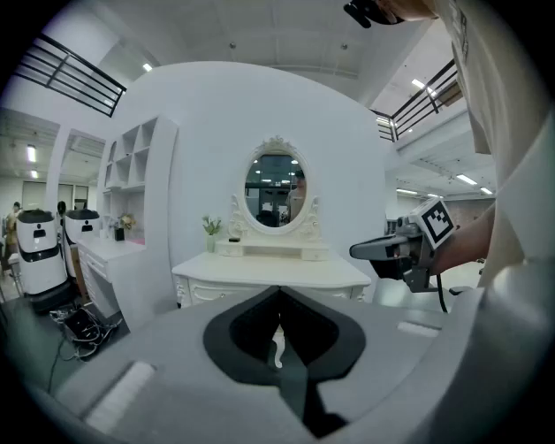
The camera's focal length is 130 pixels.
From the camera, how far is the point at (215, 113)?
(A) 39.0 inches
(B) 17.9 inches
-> A
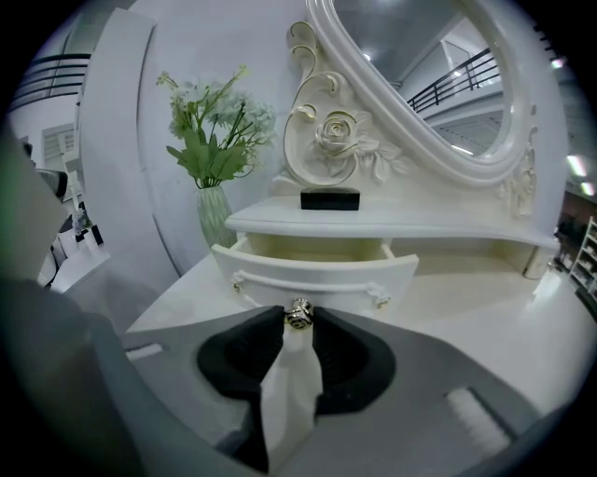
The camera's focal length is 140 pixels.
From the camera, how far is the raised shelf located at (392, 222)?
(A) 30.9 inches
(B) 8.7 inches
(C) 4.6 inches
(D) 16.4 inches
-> C
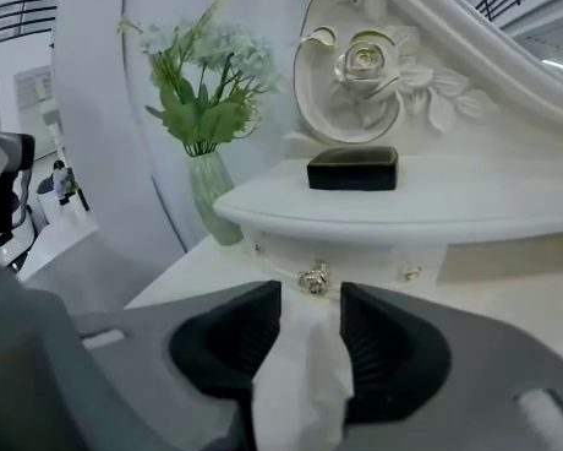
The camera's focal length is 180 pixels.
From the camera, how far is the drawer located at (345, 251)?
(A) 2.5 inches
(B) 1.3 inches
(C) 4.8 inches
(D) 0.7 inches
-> C
